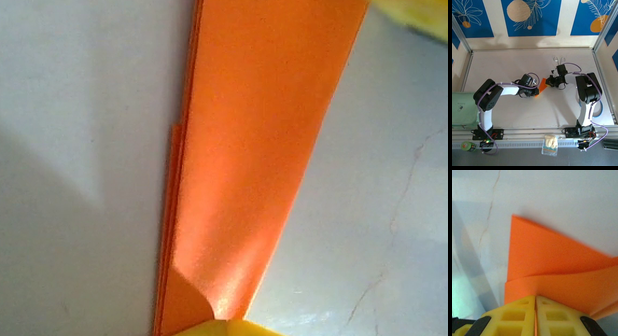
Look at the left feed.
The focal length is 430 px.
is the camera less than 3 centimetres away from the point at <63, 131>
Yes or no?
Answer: No.
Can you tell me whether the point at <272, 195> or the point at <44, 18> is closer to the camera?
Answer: The point at <44, 18>.
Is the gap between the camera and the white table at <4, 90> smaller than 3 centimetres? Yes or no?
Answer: No.
